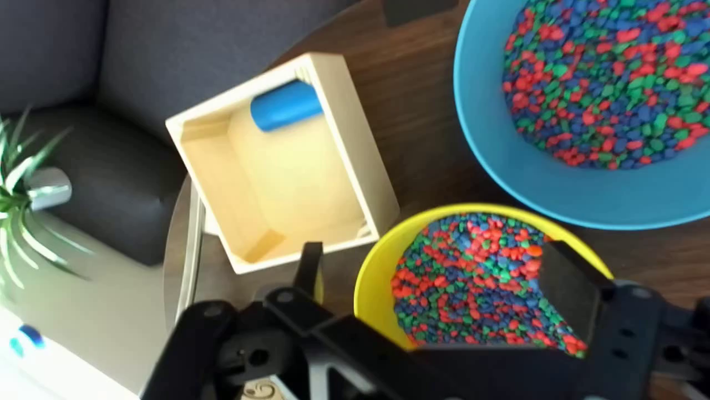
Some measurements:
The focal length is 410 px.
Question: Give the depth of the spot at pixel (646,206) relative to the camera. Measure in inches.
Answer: 8.8 in

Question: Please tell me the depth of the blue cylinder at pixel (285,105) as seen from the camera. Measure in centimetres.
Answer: 30.8 cm

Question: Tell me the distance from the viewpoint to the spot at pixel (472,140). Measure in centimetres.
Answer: 22.1 cm

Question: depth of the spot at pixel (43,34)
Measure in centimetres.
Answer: 96.7 cm

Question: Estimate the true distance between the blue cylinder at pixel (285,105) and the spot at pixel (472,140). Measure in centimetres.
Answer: 15.2 cm

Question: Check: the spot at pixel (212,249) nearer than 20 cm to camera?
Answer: no

